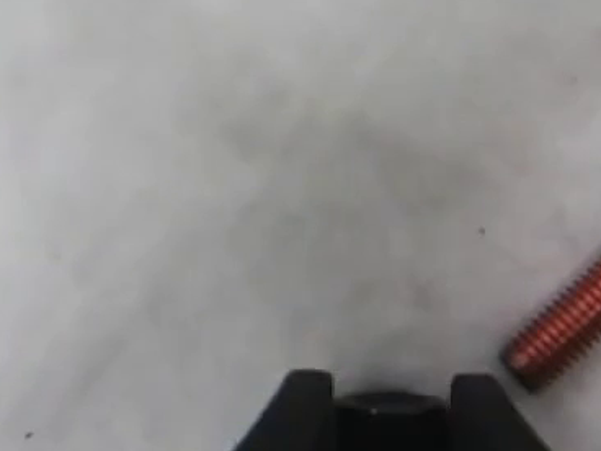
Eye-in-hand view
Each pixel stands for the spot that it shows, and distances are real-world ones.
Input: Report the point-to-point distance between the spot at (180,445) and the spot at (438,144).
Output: 6.4 centimeters.
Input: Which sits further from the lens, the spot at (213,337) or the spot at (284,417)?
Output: The spot at (213,337).
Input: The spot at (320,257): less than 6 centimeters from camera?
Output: No.
